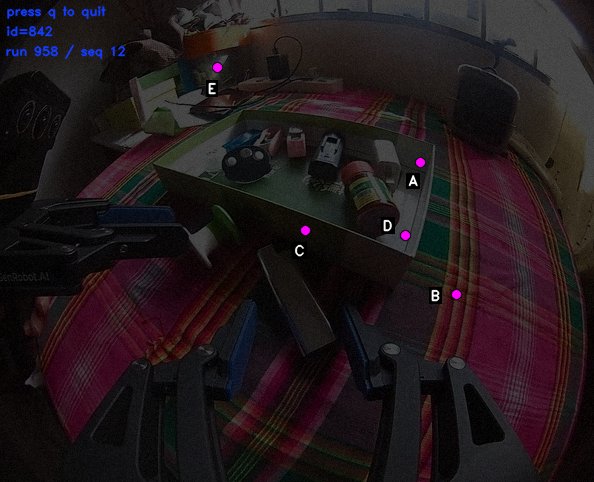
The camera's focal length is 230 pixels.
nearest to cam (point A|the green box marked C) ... the green box marked C
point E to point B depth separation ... 0.365 m
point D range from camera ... 0.154 m
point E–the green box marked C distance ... 0.676 m
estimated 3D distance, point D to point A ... 0.098 m
